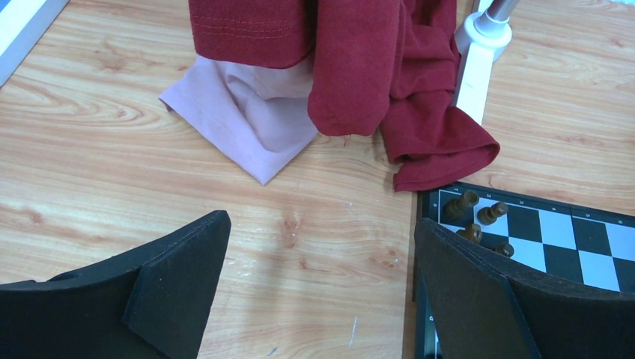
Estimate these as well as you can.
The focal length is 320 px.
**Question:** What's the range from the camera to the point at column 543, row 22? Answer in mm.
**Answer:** About 431 millimeters from the camera.

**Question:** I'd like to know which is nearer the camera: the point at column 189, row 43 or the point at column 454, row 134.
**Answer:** The point at column 454, row 134 is closest.

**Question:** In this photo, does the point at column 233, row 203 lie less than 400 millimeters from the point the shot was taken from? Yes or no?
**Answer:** yes

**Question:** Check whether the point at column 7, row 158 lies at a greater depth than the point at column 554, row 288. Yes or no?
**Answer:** yes

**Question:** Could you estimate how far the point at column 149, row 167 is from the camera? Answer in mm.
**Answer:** 292 millimeters.

